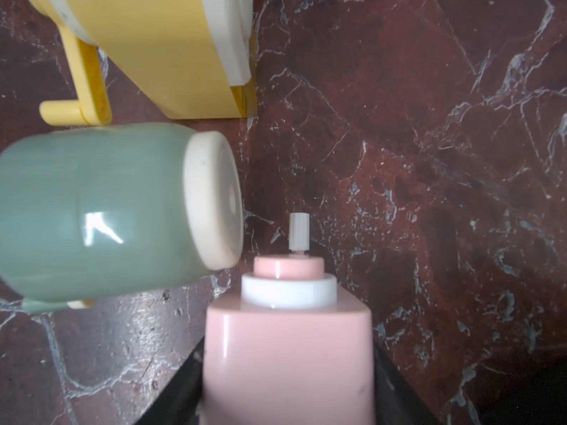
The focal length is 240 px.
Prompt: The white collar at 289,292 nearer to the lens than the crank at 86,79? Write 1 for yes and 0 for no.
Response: 1

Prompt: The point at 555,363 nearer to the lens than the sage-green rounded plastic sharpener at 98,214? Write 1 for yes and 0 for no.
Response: 0

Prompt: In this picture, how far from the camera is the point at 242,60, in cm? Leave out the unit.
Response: 11.0

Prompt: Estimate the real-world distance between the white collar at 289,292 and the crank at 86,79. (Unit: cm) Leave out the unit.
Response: 12.3

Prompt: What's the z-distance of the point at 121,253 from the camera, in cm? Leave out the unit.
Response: 7.0

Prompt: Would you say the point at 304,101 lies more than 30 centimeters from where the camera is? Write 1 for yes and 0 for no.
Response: 0

